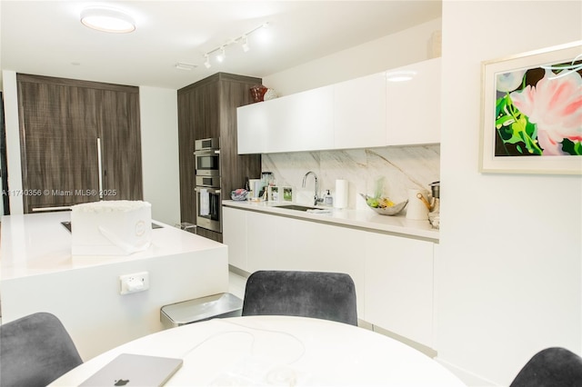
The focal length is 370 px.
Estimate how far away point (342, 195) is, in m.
3.588
